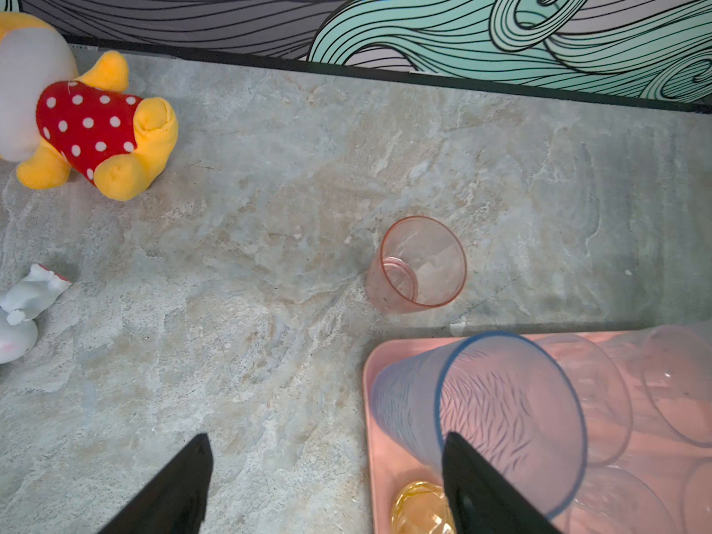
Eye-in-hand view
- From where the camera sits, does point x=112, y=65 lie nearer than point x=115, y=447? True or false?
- False
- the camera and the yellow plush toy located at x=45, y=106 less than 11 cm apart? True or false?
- False
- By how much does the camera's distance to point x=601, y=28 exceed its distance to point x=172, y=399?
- 20.6 cm
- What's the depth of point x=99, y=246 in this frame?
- 26.1 cm
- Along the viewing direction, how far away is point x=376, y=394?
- 25.9 cm
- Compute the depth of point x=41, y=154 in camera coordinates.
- 23.6 cm
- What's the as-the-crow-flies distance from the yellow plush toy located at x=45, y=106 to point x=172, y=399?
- 25.2 cm
